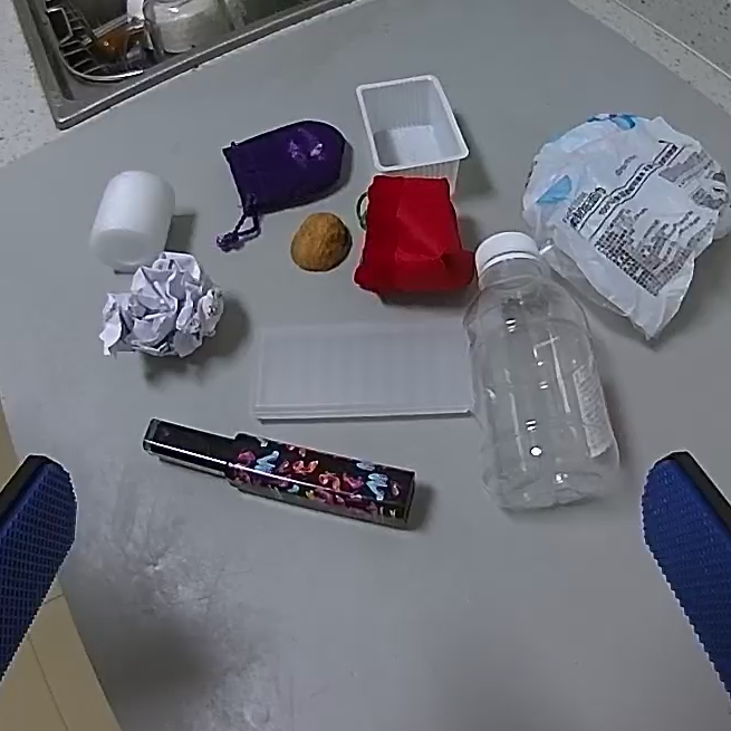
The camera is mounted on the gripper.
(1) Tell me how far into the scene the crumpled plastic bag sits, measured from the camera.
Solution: approx. 314 mm
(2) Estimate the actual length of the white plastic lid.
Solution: approx. 105 mm
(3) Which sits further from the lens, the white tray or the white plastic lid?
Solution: the white tray
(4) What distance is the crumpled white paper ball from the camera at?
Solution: approx. 325 mm
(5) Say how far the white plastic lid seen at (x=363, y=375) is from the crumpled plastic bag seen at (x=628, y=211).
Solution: approx. 153 mm
